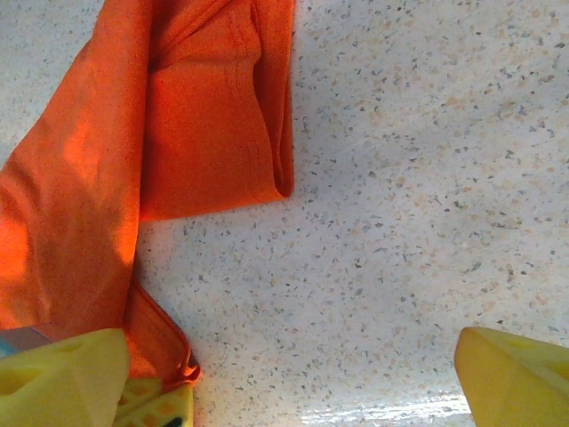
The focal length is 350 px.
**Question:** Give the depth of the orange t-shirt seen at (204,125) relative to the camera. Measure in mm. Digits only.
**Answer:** 200

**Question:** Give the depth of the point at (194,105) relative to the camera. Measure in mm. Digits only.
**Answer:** 201

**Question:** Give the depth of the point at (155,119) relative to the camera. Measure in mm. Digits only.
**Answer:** 215

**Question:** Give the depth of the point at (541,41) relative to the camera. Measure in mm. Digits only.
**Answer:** 138

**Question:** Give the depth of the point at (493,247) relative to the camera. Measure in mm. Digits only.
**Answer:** 144

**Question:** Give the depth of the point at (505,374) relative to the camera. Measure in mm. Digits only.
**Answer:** 74

